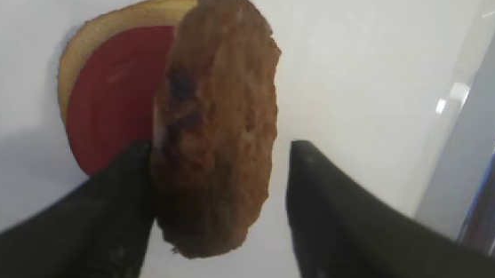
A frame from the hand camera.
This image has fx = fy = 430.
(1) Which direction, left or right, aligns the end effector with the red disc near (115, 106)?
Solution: left
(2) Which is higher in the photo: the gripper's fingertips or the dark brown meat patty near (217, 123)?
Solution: the dark brown meat patty near (217, 123)
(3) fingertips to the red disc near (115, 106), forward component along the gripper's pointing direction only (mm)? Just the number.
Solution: 63
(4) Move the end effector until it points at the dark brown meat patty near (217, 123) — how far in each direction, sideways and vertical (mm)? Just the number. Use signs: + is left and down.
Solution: (+1, -20)
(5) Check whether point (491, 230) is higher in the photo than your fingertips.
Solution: no
